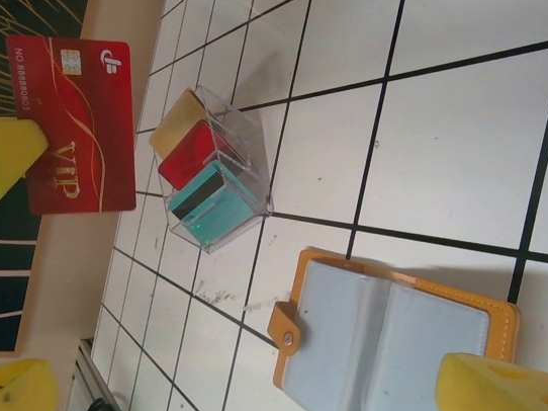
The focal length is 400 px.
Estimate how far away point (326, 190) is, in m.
0.292
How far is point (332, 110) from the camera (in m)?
0.300
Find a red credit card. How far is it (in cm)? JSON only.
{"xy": [70, 125], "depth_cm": 19.4}
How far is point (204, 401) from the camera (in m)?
0.378
